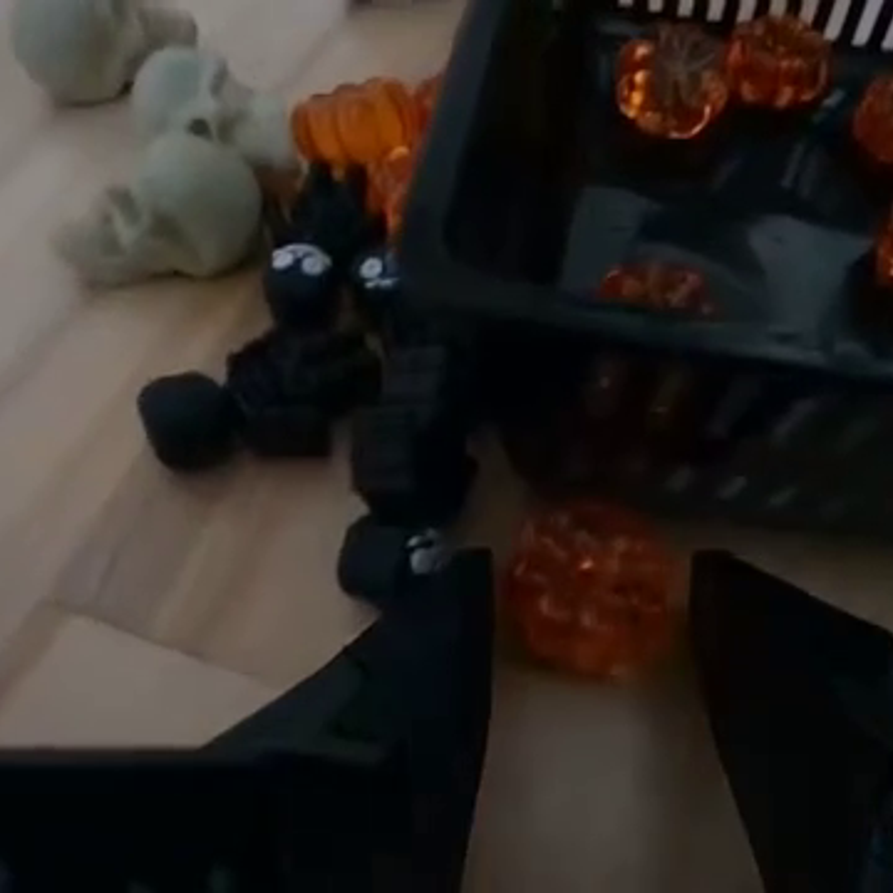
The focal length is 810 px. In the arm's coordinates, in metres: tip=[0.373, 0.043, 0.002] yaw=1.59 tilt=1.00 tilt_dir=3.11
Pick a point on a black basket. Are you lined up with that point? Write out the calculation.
Black basket: at (829, 422)
Going straight down, the gripper lands at: (610, 593)
Offset right in the picture ≈ 0.020 m
Offset up in the picture ≈ 0.005 m
Picture right, in the arm's axes = (cos(yaw), sin(yaw)) = (cos(1.59), sin(1.59)) = (-0.019, 1.000)
Picture up, in the arm's axes = (-sin(yaw), cos(yaw)) = (-1.000, -0.019)
Move = offset right × picture right + offset up × picture up = 0.020 × (-0.019, 1.000) + 0.005 × (-1.000, -0.019) = (-0.005, 0.020) m
Target = tip + move = (0.373, 0.043) + (-0.005, 0.020) = (0.368, 0.063) m
Length of the move = √((-0.005)² + 0.020²) = 0.021 m
Lined up (within 0.02 m)? 0.021 ≥ 0.02, so no
